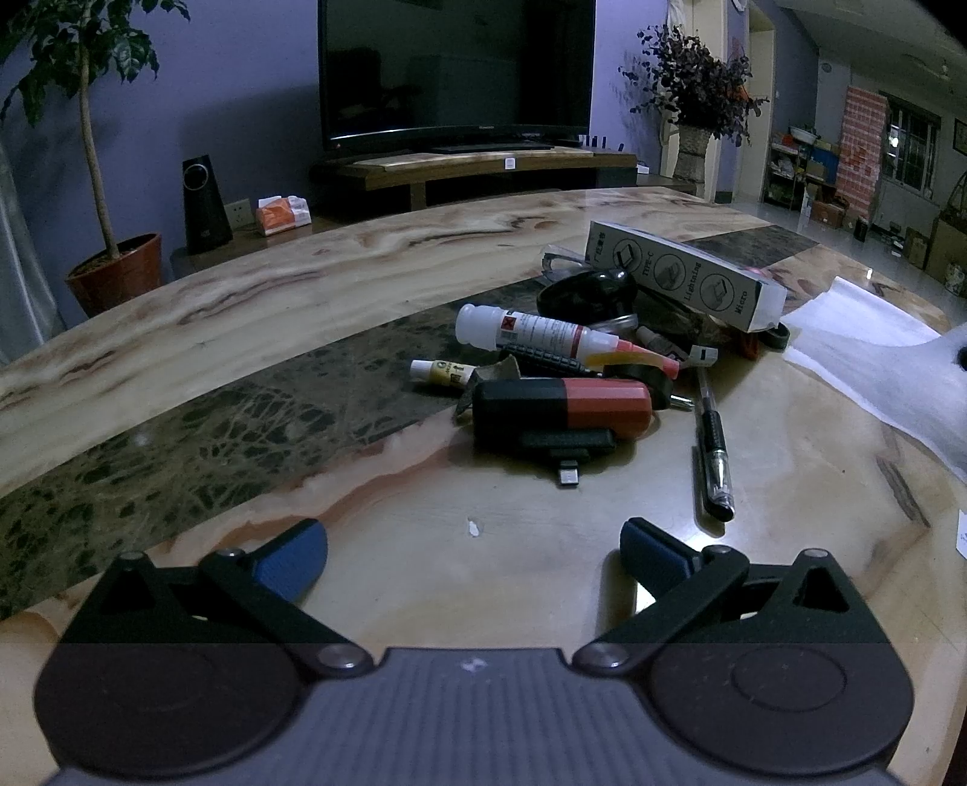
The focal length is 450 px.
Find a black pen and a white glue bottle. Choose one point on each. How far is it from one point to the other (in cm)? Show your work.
Black pen: at (713, 447), depth ≈ 18.3 cm
White glue bottle: at (520, 330), depth ≈ 23.9 cm
Gap in the image plane ≈ 10.3 cm
Depth gap = 23.9 - 18.3 = 5.6 cm
Total distance = √(gap in the image plane² + depth gap²) = √(10.3² + 5.6²) = 11.7 cm
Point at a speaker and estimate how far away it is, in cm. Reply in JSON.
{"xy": [204, 204], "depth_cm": 87.3}
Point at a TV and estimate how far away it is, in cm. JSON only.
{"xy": [452, 67], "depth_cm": 103.6}
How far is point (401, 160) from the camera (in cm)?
102.7
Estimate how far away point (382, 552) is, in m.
0.154
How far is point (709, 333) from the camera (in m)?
0.259
